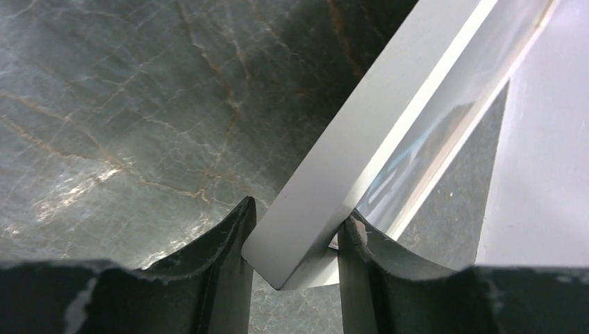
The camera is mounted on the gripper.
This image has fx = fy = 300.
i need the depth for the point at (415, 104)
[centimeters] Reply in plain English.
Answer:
Seen from the camera, the point at (415, 104) lies at a depth of 12 cm.
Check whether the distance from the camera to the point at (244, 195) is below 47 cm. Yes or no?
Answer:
yes
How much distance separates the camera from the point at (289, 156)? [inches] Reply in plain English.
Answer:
The point at (289, 156) is at a depth of 10 in.
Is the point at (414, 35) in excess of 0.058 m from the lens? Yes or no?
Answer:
yes
